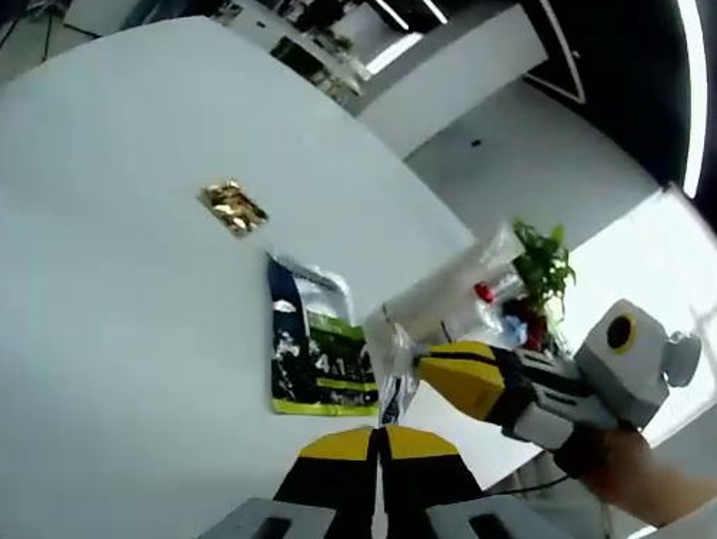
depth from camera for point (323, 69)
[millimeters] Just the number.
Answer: 2565
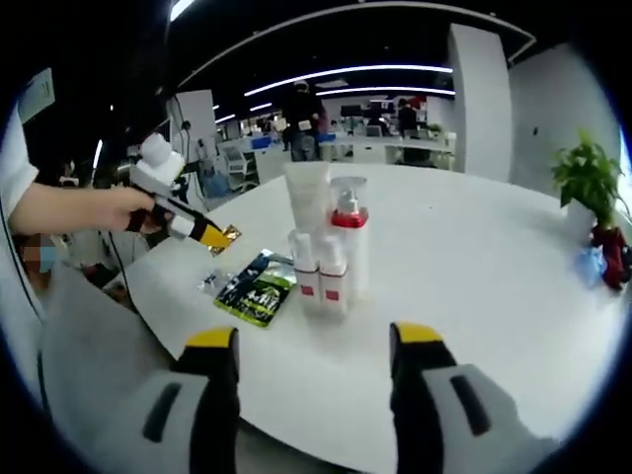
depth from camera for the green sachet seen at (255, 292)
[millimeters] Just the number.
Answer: 310
